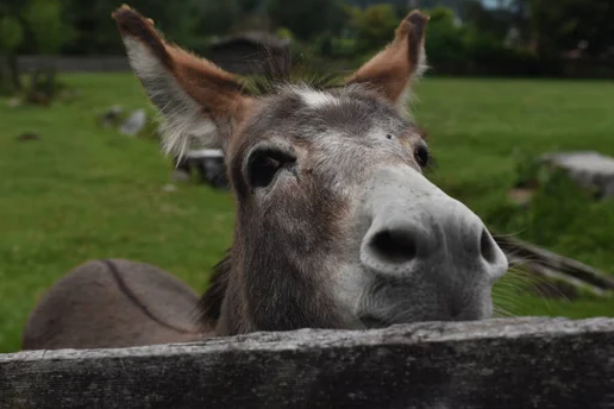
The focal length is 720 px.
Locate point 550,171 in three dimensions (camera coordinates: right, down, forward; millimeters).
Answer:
(3977, -536, 11776)

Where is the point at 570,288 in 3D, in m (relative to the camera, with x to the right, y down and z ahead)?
(2.77, 0.88, 7.59)

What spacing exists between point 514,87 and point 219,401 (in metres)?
40.6

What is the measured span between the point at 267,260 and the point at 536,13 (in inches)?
2371

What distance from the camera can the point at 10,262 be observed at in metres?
8.45

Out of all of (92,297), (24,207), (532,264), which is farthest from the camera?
(24,207)

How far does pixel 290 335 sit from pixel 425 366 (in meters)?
0.28

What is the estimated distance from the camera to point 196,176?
45.0 ft

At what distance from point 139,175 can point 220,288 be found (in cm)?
1091

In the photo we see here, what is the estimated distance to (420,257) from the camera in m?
1.99

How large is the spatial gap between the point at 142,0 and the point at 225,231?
49.1m

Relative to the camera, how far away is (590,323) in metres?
1.36

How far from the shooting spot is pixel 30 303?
704 centimetres

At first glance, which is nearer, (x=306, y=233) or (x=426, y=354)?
(x=426, y=354)

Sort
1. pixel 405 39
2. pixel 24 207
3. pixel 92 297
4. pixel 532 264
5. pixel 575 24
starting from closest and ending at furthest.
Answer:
pixel 405 39, pixel 92 297, pixel 532 264, pixel 24 207, pixel 575 24

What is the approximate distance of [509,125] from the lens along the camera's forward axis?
2059cm

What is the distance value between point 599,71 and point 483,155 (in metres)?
45.9

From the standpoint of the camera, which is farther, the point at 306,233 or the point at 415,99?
the point at 415,99

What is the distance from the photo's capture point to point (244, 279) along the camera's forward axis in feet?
9.83

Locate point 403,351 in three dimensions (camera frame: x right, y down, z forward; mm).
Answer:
(180, 274, 1342)

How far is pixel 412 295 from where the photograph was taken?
6.70ft

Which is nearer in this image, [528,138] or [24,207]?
[24,207]

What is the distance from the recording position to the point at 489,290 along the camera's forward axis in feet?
6.81
